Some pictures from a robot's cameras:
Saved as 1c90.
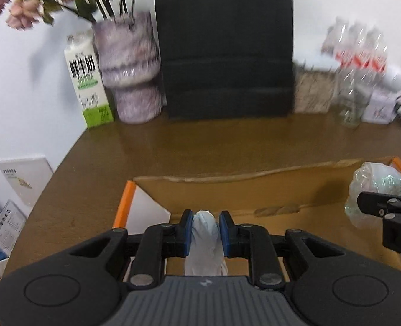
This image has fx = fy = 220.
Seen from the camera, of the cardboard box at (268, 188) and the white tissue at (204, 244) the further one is the cardboard box.
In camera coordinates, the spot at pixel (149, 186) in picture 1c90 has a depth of 23 cm.
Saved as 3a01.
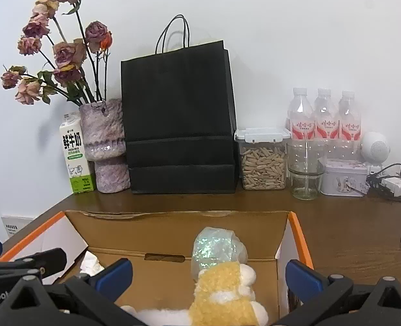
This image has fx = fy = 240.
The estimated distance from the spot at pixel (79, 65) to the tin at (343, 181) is 61 cm.
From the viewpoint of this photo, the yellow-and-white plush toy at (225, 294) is 16 cm away.
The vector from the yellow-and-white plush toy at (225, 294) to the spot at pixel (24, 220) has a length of 113 cm.
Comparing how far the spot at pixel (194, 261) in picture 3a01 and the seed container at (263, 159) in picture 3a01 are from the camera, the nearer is the spot at pixel (194, 261) in picture 3a01.
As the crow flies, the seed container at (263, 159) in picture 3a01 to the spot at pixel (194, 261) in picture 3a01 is 31 cm.
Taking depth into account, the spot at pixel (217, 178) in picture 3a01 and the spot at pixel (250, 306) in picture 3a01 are 37 cm apart.
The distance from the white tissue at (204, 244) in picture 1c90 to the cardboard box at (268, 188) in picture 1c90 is 13 cm.
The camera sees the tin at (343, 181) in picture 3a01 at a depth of 43 cm.
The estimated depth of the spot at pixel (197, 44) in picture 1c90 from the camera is 36 cm.
